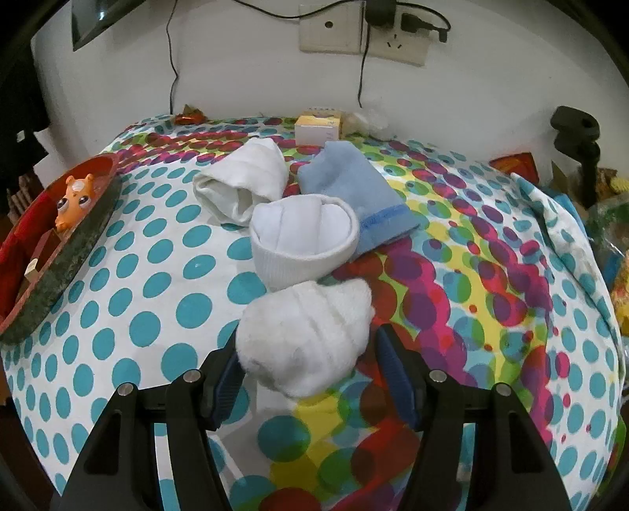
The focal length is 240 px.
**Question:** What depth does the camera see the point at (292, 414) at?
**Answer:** Its depth is about 97 mm.

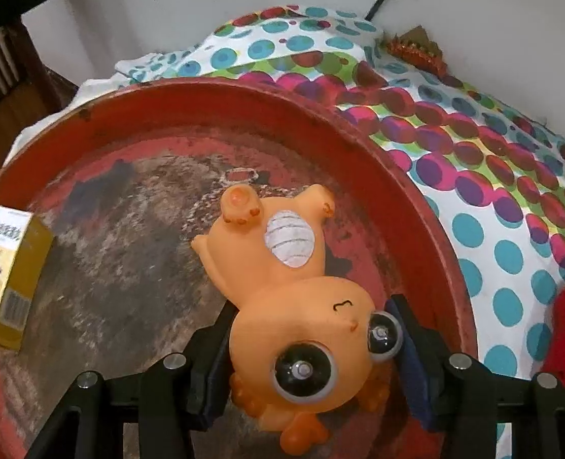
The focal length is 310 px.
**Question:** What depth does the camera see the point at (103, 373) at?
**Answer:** Its depth is about 134 mm.

